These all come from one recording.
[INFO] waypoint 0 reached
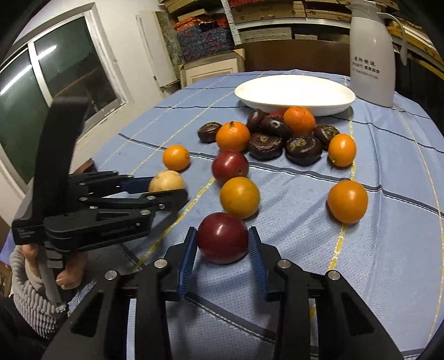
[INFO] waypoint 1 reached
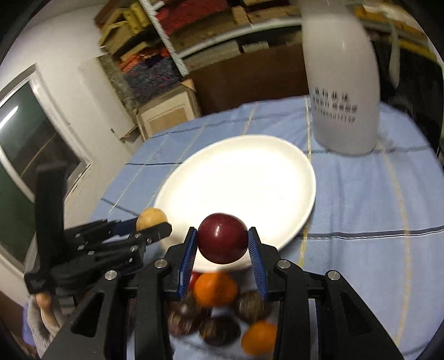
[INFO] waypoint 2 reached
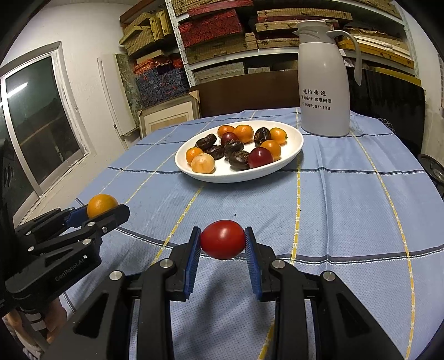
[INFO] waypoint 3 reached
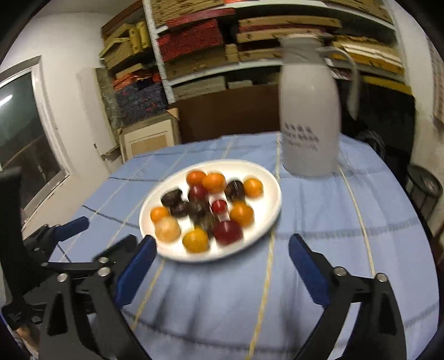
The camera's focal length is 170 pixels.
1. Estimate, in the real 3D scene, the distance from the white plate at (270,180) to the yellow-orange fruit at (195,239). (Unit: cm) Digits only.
17.3
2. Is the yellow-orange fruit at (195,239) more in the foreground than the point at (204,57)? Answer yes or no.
yes
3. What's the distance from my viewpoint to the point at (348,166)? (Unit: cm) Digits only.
32.8
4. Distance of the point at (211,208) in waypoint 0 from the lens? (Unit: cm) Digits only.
17.5
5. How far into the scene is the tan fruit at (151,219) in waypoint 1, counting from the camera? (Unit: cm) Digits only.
18.4
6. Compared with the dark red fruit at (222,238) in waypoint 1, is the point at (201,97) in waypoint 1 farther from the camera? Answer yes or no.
yes
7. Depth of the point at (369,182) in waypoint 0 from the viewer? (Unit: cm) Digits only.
13.9
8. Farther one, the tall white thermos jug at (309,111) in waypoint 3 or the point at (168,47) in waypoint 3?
point at (168,47) in waypoint 3
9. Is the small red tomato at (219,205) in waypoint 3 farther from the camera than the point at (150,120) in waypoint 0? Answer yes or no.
no
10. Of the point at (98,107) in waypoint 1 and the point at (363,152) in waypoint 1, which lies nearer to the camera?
point at (363,152) in waypoint 1
